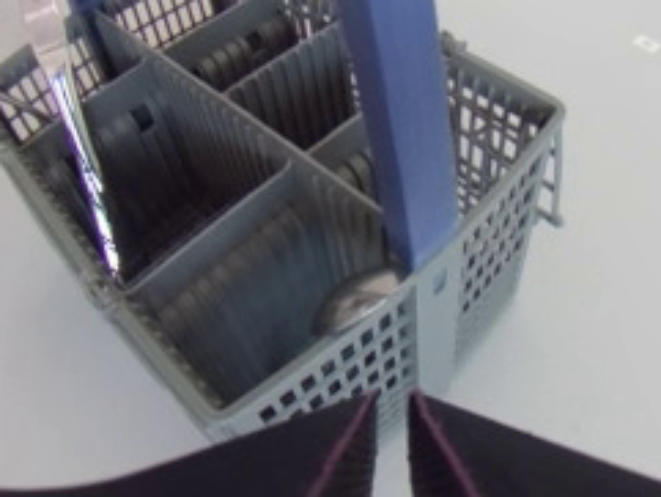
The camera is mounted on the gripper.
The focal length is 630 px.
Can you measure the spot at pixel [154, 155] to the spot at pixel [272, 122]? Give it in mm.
about 65 mm
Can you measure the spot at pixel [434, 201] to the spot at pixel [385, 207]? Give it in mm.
about 12 mm
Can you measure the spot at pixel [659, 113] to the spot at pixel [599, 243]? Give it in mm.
about 118 mm
